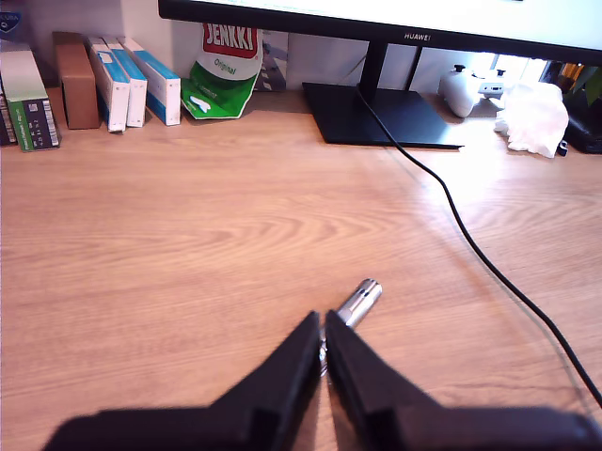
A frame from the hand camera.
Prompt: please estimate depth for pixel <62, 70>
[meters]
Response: 0.414 m

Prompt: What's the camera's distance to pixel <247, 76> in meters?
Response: 0.516 m

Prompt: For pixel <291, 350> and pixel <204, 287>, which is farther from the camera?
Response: Pixel <204, 287>

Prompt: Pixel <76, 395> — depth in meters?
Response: 0.220 m

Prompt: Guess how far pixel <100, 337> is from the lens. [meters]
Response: 0.249 m

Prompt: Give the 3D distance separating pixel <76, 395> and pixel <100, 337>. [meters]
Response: 0.036 m

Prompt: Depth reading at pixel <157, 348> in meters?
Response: 0.249 m

